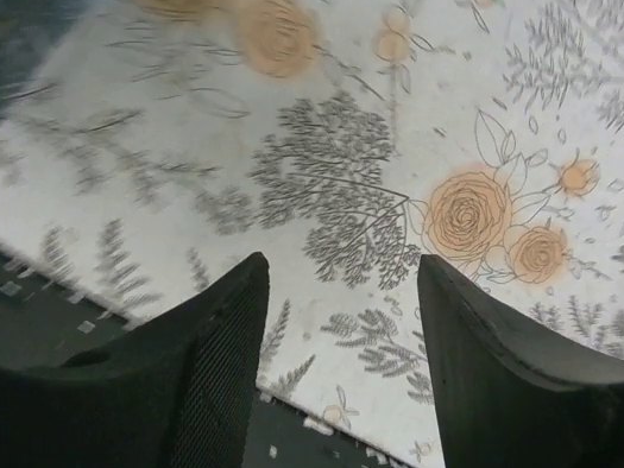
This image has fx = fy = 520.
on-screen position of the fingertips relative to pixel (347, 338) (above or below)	Above
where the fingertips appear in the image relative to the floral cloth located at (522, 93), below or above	Below
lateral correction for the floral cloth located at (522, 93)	Right
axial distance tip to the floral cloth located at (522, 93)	8.9 centimeters
